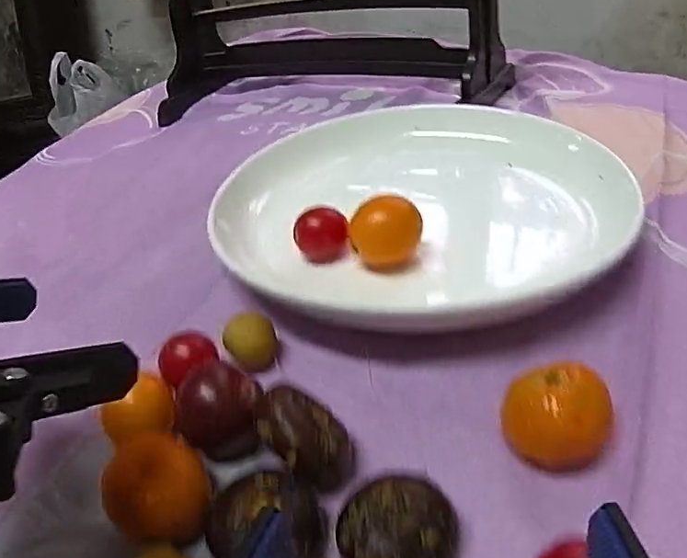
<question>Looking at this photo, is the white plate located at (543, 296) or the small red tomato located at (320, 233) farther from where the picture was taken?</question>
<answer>Probably the small red tomato.</answer>
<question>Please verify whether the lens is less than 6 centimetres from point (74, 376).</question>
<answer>no</answer>
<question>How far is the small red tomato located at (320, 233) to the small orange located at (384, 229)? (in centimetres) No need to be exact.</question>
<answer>Somewhere around 4 centimetres.</answer>
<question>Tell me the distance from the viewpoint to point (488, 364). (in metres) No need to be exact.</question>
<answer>Its depth is about 0.25 metres.</answer>
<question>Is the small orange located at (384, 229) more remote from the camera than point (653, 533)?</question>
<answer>yes</answer>
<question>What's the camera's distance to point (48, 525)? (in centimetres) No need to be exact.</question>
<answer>It's roughly 21 centimetres from the lens.</answer>
